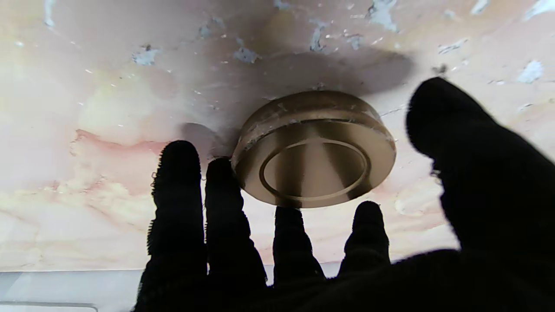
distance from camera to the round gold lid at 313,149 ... 4.2 inches
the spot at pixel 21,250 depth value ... 9.8 inches
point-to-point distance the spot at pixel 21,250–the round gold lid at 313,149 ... 13.5 inches
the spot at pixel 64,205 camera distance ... 7.1 inches
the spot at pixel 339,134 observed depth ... 3.8 inches
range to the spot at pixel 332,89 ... 4.3 inches
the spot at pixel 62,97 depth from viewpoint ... 4.2 inches
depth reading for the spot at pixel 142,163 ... 5.7 inches
